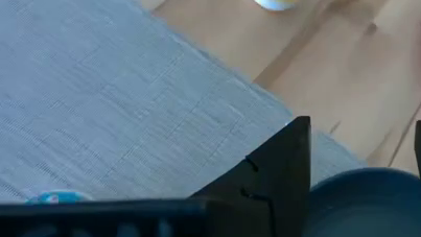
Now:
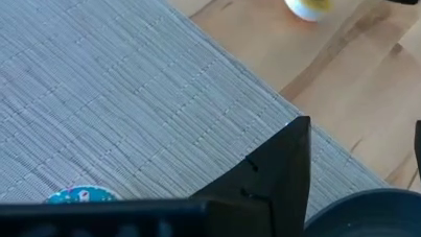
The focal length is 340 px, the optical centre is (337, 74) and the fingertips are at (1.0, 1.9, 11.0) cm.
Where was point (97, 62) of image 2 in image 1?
[57, 62]
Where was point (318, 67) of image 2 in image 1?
[292, 52]
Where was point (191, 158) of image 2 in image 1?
[166, 153]
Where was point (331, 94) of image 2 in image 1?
[307, 78]
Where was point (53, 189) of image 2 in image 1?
[21, 196]
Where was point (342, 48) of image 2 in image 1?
[315, 31]
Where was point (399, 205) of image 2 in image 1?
[385, 184]
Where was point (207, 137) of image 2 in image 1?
[181, 131]
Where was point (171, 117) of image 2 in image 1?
[142, 113]
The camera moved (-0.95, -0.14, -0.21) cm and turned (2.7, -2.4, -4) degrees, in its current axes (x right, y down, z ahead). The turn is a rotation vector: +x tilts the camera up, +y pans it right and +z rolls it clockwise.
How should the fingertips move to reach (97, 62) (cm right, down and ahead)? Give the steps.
In image 1: (57, 62)
Lens distortion: small, but the point shifts too little to triangulate reliably
Estimated depth ≈ 23.1 cm
Right of the camera ≈ -16.5 cm
Down from the camera ≈ -0.8 cm
Offset = (right, down, depth) - fingertips = (-16.5, -0.8, 23.1) - (1.0, 1.9, 11.0) = (-17.5, -2.7, 12.1) cm
Would the fingertips close on that exact spot? no
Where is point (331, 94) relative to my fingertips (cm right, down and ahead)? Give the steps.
In image 1: (307, 78)
Lens distortion: small, but the point shifts too little to triangulate reliably
Estimated depth ≈ 28.8 cm
Right of the camera = (x - centre x) × depth / focal length = (331 - 337) × 28.8 / 340 = -0.5 cm
Down from the camera = (y - centre y) × depth / focal length = (94 - 74) × 28.8 / 340 = 1.7 cm
Offset = (right, down, depth) - fingertips = (-0.5, 1.7, 28.8) - (1.0, 1.9, 11.0) = (-1.5, -0.2, 17.8) cm
Would the fingertips close on that exact spot? no
